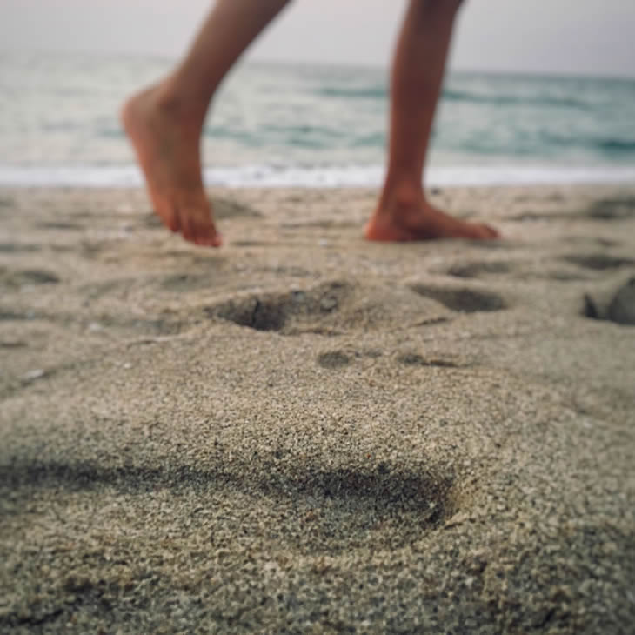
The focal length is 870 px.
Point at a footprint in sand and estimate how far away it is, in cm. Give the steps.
Position in the image: (462, 297)
Edge pixels: (411, 288), (506, 305)
Span in pixels = √((506 − 411)² + (305 − 288)²) = 97 px
Physical span ≈ 12.0 cm
Depth = focal length × physical span / span in pixels = 870 × 12.0 / 97 = 107.6 cm
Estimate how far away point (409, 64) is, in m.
1.278
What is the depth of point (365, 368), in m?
0.900
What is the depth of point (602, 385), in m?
0.896
